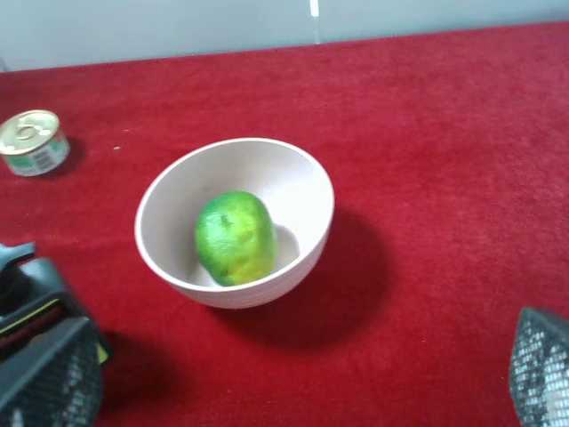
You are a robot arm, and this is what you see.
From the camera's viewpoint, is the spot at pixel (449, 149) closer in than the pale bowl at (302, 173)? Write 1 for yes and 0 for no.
0

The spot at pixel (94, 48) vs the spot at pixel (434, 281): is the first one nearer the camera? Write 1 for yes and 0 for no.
0

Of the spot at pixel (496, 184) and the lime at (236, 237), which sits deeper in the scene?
the spot at pixel (496, 184)

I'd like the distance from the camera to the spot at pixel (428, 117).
54.5 cm

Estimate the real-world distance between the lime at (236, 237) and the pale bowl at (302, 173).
8.1 cm

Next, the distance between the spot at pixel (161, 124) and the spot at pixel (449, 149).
30.0 cm

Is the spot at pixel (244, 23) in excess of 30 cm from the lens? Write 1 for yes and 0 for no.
1

